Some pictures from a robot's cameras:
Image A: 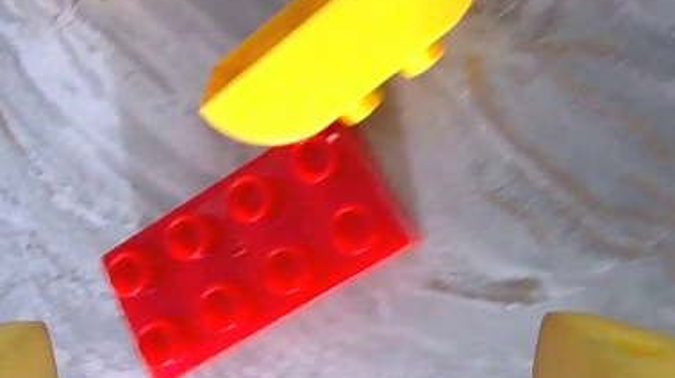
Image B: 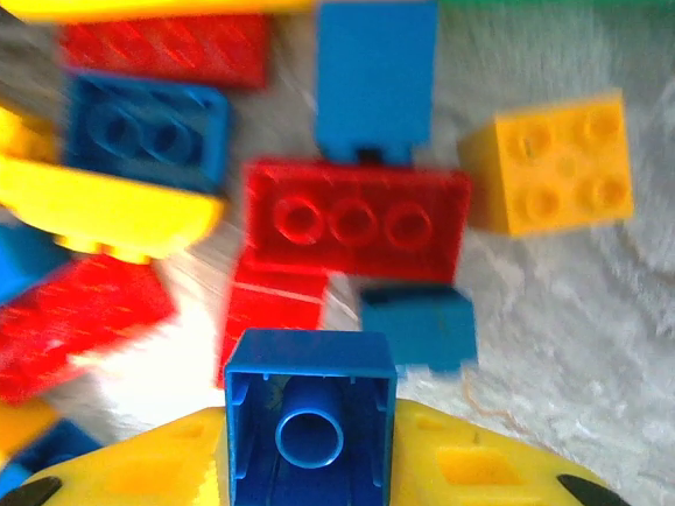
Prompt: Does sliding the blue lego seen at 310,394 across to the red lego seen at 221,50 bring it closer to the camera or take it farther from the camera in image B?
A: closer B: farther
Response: B

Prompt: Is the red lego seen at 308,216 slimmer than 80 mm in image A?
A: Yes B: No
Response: A

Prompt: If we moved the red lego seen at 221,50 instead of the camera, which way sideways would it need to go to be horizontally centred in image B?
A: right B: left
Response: A

